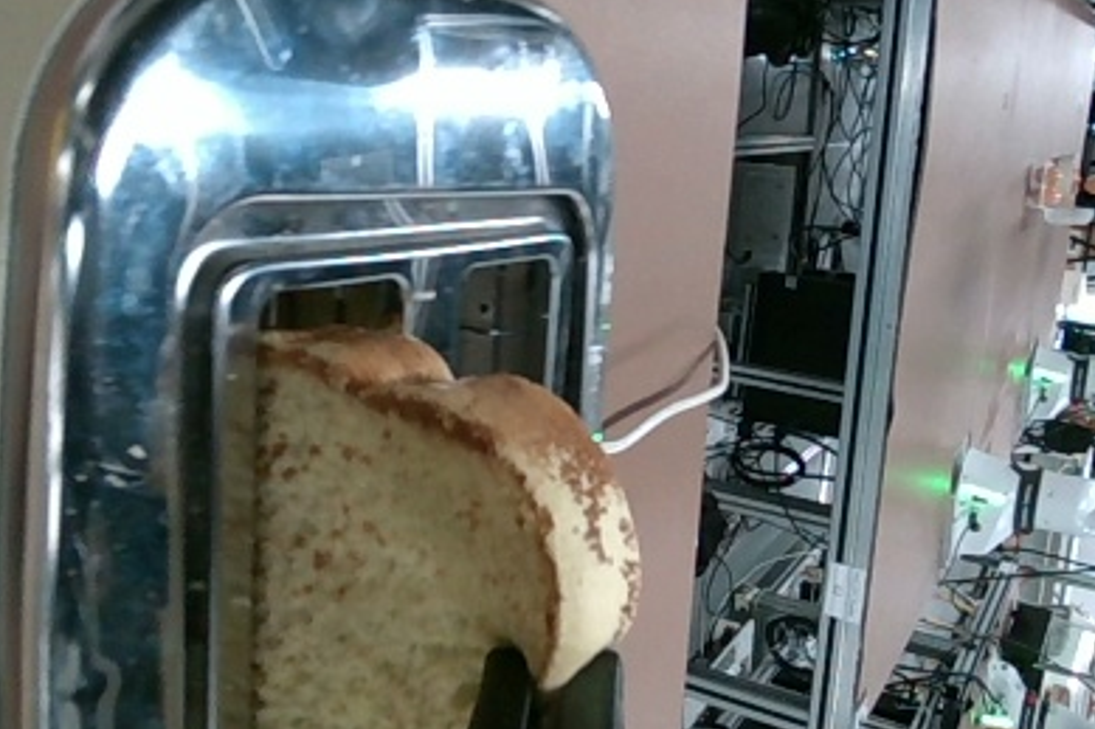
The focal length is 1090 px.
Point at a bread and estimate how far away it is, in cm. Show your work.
Location: (406, 592)
Edges: (220, 578), (637, 578)
Apparent span = 637 - 220 = 417 px
True span: about 6.4 cm
Distance = focal length * true span / apparent span = 1090 * 6.4 / 417 = 16.7 cm
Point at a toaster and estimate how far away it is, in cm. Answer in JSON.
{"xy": [142, 195], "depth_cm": 14.2}
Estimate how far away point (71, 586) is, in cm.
14.3
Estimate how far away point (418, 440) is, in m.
0.160
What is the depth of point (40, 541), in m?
0.140
